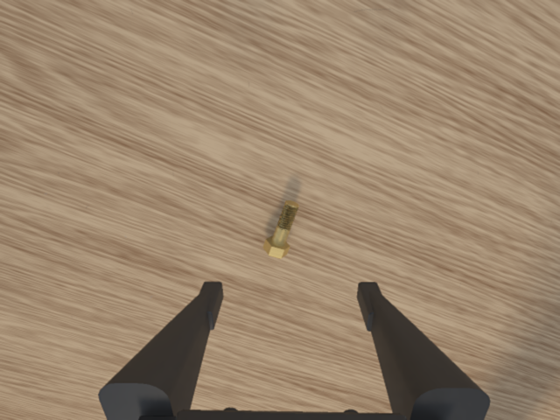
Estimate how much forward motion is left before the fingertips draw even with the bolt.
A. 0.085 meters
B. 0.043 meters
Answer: A
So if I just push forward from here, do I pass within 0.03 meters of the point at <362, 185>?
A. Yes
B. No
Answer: B
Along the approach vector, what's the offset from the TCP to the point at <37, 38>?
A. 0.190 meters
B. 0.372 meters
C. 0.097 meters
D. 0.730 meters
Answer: C
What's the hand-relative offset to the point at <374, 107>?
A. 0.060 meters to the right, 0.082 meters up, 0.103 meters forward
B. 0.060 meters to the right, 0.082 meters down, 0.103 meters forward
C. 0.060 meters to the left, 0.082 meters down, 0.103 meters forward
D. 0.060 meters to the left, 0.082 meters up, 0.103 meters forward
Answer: A
